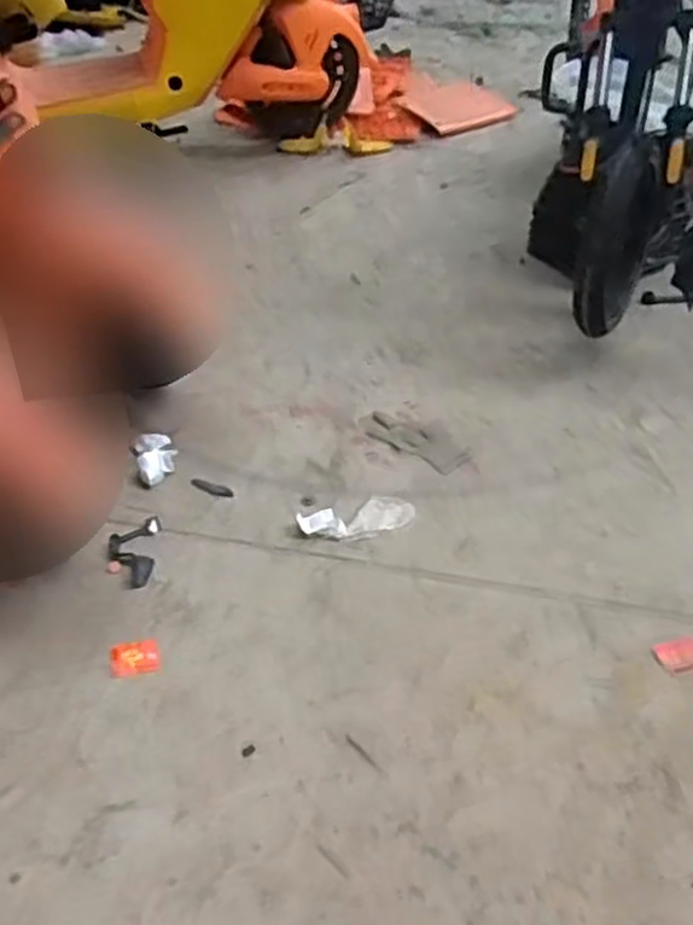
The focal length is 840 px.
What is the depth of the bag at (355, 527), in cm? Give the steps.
Endpoints: (299, 533), (414, 507)
Real size ≈ 20.2 cm
Apparent size = √((414 - 299)² + (533 - 507)²) = 118 px
Distance from the camera = focal length · real size / apparent size = 840 · 20.2 / 118 = 143.8 cm
